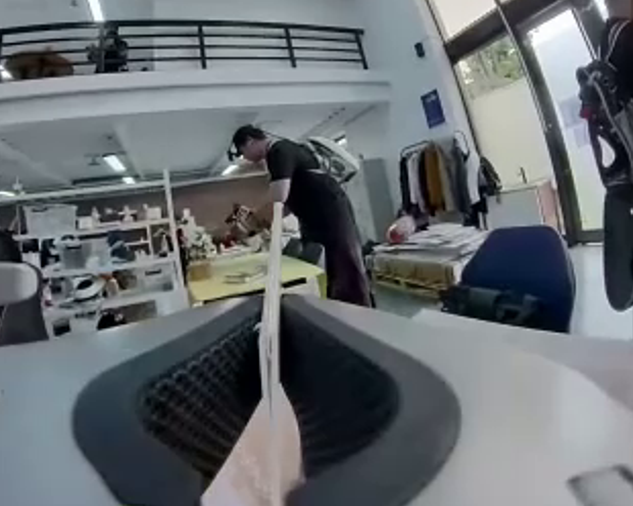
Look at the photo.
Looking through the camera, point (162, 272) is about 320 centimeters away.
The estimated depth of point (88, 107) from the camera is 249 centimeters.
From the look of it, point (119, 294) is 321 centimeters from the camera.
The distance between the lens and point (123, 135) is 370 centimeters.
The actual distance between point (119, 294) and point (190, 41) is close to 331 centimeters.
Relative to the camera, point (276, 15) sits at a depth of 360 centimeters.
In camera coordinates, point (190, 41) has a depth of 314 centimeters.
